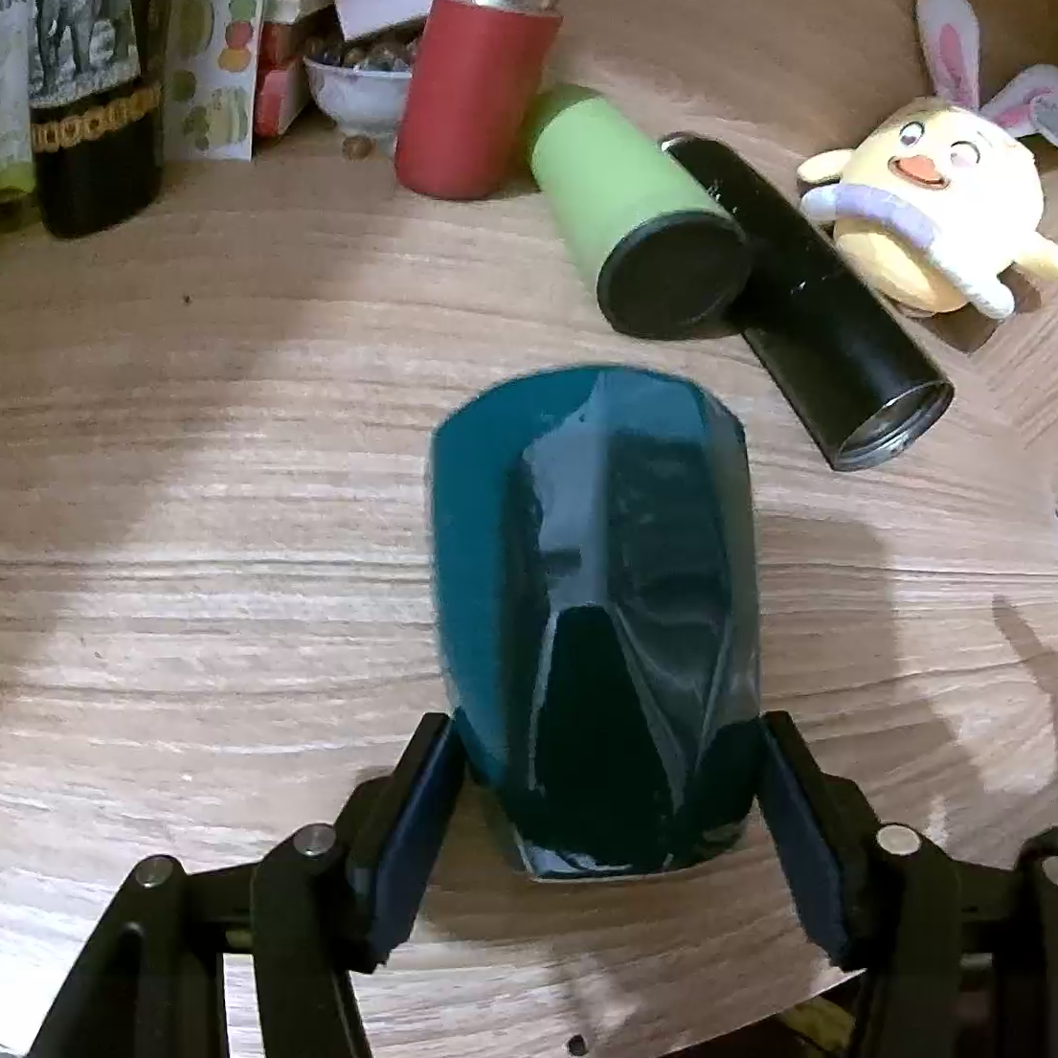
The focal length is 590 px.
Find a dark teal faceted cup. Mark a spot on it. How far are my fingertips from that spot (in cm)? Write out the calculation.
Where the fingertips would meet: at (608, 731), depth ≈ 13.1 cm
Dark teal faceted cup: at (600, 609), depth ≈ 9.2 cm
Forward = object depth − fingertip depth = 9.2 − 13.1 = -3.9 cm
Right of the fingertips ≈ -0.1 cm
Down from the fingertips ≈ -3.0 cm
Distance = √(forward² + right² + down²) = √((-3.9)² + (-0.1)² + (-3.0)²) = 4.9 cm
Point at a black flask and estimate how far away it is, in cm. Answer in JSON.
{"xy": [811, 303], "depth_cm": 21.1}
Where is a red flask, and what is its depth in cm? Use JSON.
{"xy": [471, 92], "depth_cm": 19.0}
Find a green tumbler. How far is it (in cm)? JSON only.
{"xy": [639, 216], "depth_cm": 18.4}
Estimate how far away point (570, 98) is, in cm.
23.1
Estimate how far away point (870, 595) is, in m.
0.212
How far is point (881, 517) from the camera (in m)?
0.240
